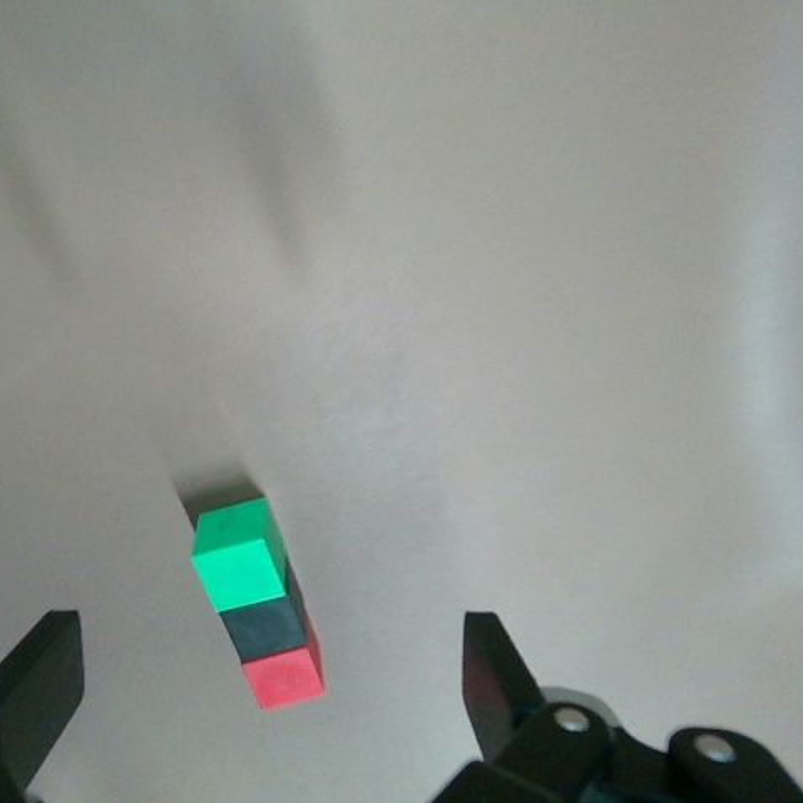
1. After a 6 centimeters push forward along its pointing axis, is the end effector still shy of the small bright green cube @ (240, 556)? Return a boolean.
True
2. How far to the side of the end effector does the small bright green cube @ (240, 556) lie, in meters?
0.021 meters to the left
